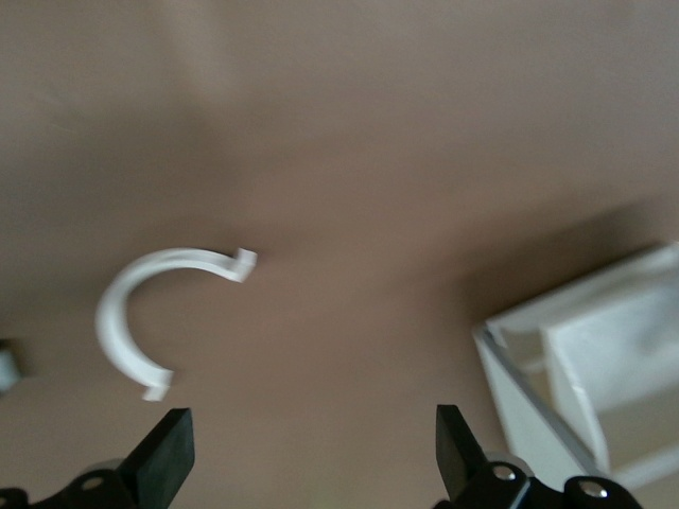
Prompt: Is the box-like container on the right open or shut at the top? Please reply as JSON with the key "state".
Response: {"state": "open"}

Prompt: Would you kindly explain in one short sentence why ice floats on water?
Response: Ice floats because it is less dense than liquid water.

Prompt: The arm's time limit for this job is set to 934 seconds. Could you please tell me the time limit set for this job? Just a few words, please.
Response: 934 seconds

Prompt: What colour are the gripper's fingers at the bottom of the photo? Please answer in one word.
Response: Black

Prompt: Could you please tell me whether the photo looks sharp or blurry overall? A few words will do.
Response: Somewhat blurry overall

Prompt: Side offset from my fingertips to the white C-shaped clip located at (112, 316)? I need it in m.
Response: 0.218m to the left

